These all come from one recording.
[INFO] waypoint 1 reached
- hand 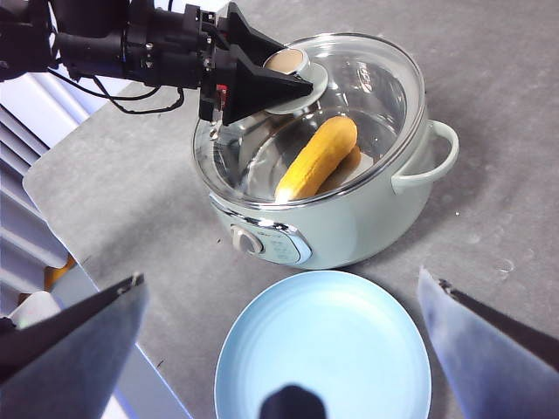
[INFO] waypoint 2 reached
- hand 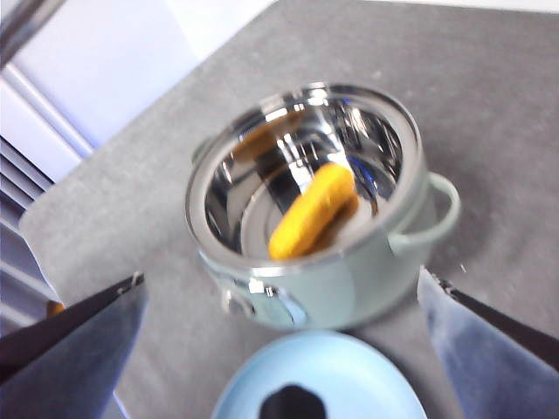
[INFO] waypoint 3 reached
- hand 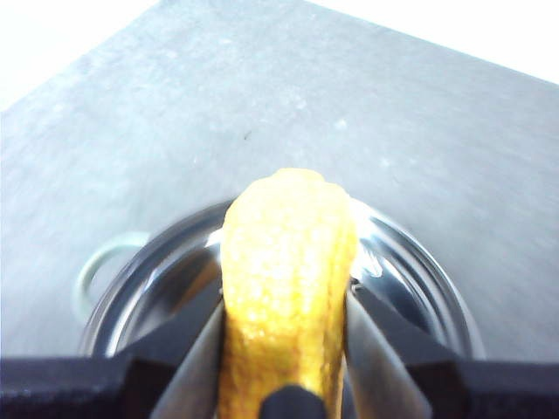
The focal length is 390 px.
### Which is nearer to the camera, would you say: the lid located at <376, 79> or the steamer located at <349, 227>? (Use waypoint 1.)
The steamer.

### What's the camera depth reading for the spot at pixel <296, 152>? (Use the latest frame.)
463 mm.

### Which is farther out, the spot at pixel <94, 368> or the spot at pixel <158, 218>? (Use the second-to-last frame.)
The spot at pixel <158, 218>.

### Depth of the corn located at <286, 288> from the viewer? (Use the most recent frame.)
98 mm.

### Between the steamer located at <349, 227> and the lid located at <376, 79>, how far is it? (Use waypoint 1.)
174 mm.

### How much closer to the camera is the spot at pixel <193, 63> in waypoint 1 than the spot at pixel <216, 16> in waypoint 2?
929 mm.

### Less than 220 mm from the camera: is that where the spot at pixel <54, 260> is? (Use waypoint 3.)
Nope.

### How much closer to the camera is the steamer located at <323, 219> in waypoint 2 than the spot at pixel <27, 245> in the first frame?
1057 mm.

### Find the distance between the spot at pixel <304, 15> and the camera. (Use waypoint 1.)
751 mm.

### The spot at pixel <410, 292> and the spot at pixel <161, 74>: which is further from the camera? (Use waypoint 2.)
The spot at pixel <161, 74>.

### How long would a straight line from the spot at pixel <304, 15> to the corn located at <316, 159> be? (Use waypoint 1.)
456 mm.

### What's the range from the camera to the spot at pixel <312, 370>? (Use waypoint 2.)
378 mm.

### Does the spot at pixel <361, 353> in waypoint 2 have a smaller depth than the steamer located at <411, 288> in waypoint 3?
Nope.

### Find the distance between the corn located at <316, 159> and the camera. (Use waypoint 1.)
420 mm.

